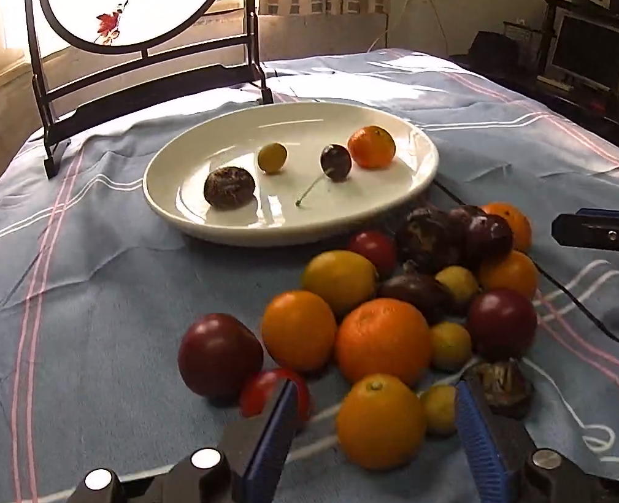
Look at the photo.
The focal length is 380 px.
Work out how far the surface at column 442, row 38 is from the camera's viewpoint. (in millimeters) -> 1319 millimeters
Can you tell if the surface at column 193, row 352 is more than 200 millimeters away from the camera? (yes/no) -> no
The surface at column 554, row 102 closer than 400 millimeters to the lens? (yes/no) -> no
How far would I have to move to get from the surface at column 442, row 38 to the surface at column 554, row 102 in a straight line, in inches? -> 23.1 inches
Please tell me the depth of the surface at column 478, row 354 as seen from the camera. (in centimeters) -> 16.9 centimeters
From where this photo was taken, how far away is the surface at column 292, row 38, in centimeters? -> 118.6 centimeters
